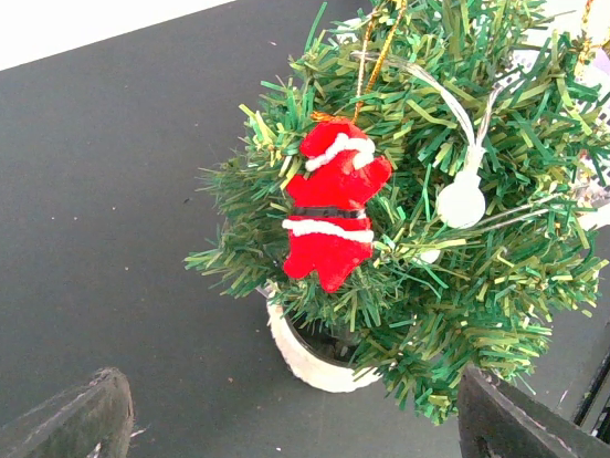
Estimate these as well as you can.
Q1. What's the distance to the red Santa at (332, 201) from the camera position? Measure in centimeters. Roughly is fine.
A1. Roughly 14 cm from the viewpoint.

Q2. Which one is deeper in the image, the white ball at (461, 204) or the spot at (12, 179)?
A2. I think the spot at (12, 179).

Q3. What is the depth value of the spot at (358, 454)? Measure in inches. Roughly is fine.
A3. Estimated at 12 in.

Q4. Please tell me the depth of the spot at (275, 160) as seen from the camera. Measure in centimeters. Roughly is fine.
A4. The spot at (275, 160) sits about 15 cm away.

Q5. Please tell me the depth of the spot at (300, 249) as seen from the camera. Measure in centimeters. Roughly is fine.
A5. Around 15 cm.

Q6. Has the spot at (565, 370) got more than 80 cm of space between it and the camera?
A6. No.

